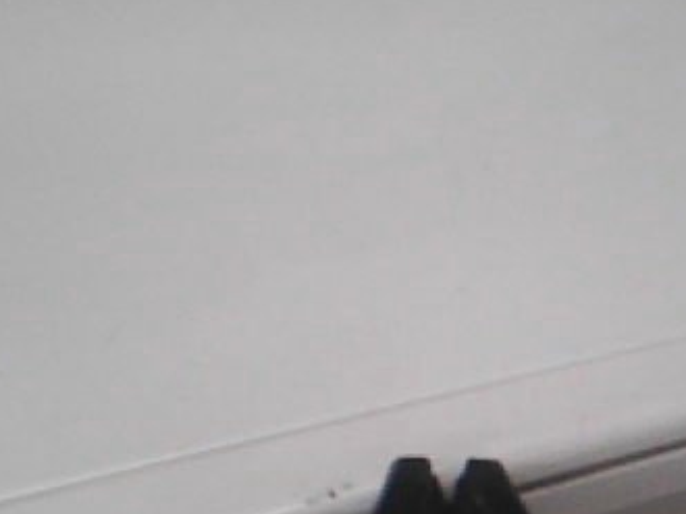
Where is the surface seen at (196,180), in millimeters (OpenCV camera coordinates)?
(-27, -15, 198)

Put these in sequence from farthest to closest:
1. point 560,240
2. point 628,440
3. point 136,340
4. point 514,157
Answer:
point 514,157, point 560,240, point 136,340, point 628,440

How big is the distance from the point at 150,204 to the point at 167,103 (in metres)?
0.038

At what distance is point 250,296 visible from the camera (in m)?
0.167

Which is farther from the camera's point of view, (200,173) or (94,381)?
(200,173)

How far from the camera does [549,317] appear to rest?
15.8 centimetres

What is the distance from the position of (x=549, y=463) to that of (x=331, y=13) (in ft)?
0.521

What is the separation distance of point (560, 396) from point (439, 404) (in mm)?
17

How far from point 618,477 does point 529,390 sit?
0.017 meters

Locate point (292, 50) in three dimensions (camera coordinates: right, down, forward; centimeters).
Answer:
(-1.2, -4.8, 24.1)

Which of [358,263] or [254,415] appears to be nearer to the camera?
[254,415]

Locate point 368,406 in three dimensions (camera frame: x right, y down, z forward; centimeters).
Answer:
(0.4, 2.0, 13.7)

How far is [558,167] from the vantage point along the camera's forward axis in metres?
0.199

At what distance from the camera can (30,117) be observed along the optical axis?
0.715 ft

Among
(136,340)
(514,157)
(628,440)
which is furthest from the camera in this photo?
(514,157)

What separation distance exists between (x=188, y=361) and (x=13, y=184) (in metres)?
0.067

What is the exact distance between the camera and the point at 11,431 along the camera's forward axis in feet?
0.452

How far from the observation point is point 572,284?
0.167m

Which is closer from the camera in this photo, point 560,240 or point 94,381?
point 94,381

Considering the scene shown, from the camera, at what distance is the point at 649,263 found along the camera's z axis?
0.567 feet

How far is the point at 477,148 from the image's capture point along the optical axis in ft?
0.673

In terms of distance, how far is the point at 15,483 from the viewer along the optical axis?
12.8 centimetres
